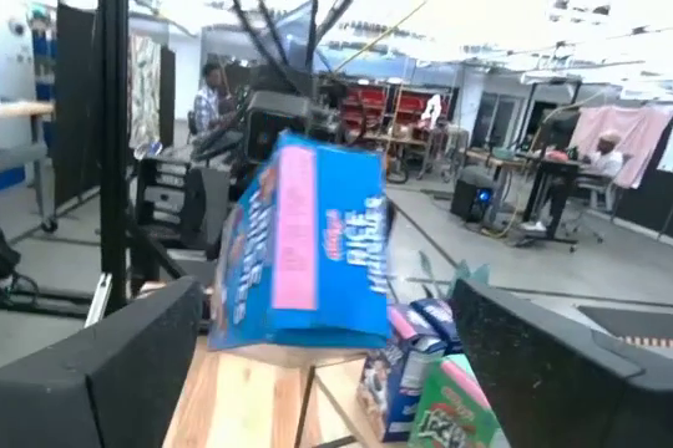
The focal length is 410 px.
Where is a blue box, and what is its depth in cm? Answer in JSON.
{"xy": [302, 286], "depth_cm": 12.7}
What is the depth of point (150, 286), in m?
0.905
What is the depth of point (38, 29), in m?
4.531
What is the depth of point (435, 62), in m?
5.183
